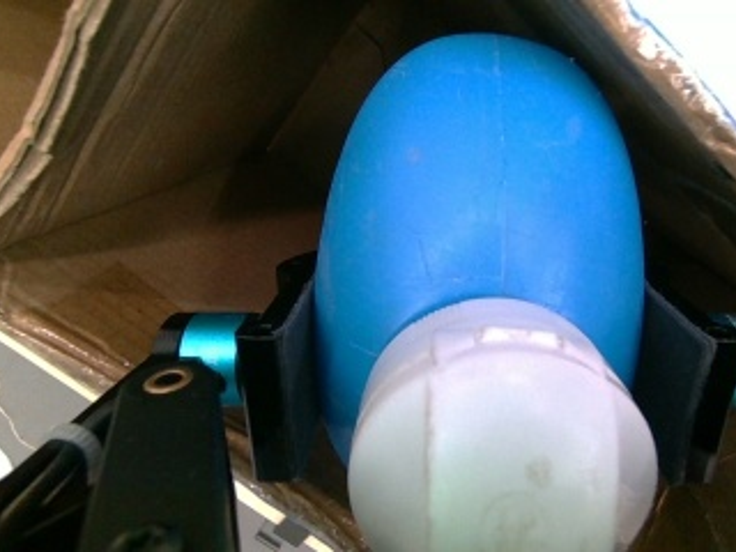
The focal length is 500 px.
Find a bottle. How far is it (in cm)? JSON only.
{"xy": [479, 270], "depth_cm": 7.5}
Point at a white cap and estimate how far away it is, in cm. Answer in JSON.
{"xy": [502, 463], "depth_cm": 5.3}
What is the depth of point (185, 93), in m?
0.11
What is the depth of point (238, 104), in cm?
15.1
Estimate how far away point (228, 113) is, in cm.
14.9
